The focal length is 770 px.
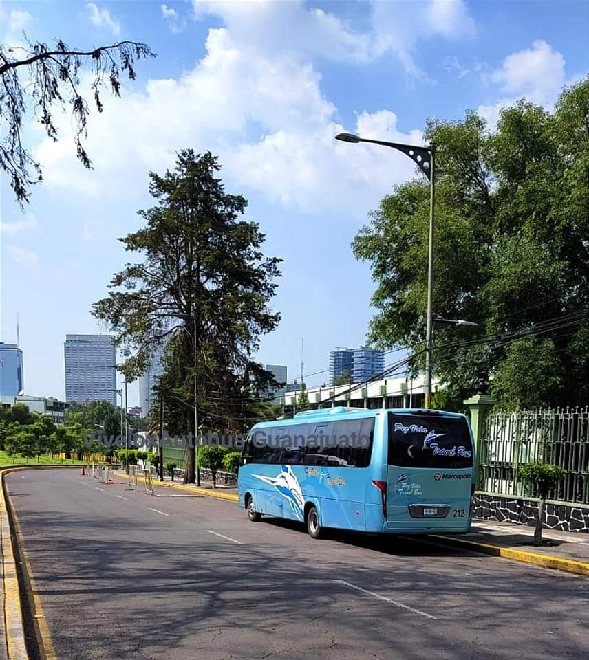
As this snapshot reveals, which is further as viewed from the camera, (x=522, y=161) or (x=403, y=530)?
(x=522, y=161)

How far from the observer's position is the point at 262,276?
46.8 m

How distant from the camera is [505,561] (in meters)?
14.1

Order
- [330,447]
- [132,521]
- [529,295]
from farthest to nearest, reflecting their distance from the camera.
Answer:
[529,295], [132,521], [330,447]

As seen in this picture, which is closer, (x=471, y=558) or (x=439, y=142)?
(x=471, y=558)

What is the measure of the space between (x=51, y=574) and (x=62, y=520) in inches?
376

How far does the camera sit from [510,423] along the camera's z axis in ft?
61.6

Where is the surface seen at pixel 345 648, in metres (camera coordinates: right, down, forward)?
(0.47, 2.98, 7.18)

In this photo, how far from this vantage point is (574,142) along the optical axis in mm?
27141

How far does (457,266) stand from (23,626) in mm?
23200

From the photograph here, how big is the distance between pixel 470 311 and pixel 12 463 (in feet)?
192

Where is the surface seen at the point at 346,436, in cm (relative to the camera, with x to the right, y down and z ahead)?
(111, 227, 1642)

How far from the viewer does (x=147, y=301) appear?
4522 cm

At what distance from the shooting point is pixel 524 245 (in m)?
26.5

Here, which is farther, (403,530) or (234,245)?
(234,245)

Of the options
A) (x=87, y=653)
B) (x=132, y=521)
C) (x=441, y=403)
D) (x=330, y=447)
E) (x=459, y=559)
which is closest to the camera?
(x=87, y=653)

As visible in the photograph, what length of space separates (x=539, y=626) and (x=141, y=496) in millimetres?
27127

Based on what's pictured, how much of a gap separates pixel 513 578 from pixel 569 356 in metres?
17.4

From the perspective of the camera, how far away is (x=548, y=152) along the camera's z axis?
28.5 metres

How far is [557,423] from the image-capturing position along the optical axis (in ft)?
56.8

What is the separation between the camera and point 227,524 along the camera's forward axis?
792 inches

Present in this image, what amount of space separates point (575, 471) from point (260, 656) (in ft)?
37.7

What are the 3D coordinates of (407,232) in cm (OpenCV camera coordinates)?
(436, -380, 2984)
